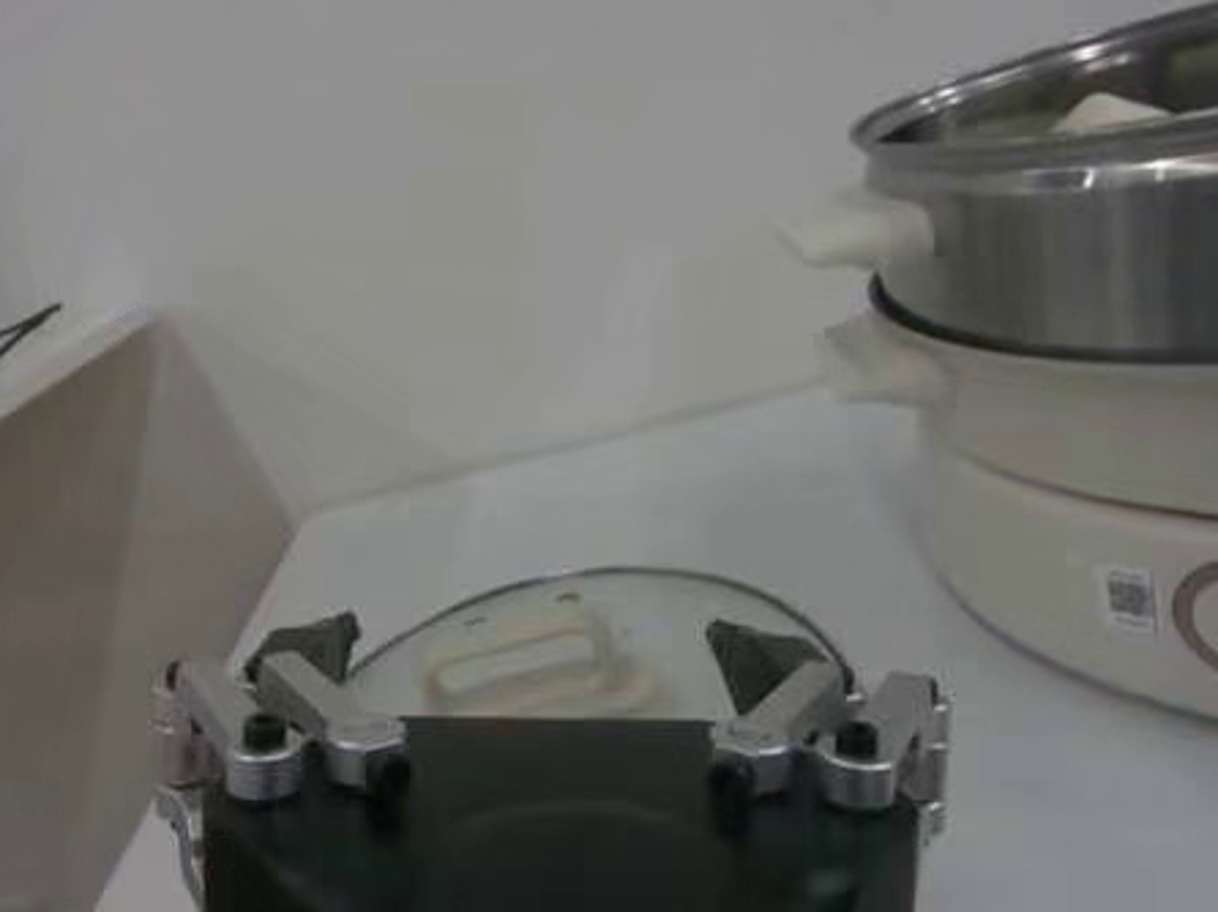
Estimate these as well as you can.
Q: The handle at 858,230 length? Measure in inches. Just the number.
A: 2.4
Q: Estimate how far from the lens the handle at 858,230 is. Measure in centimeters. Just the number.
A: 34.5
